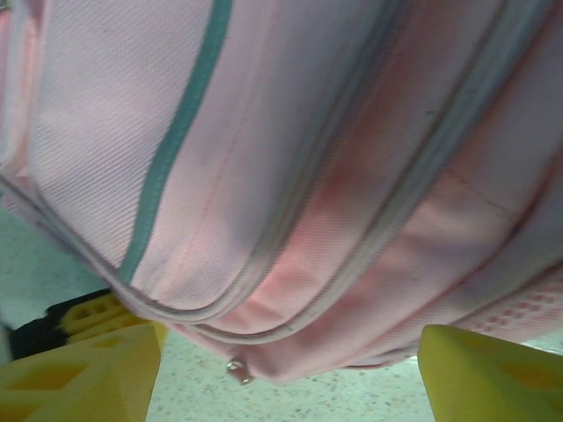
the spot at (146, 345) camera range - 3.4 in
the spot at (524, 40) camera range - 3.4 in
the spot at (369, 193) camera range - 4.4 in
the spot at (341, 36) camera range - 4.1 in
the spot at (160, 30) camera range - 5.5 in
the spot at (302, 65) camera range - 4.4 in
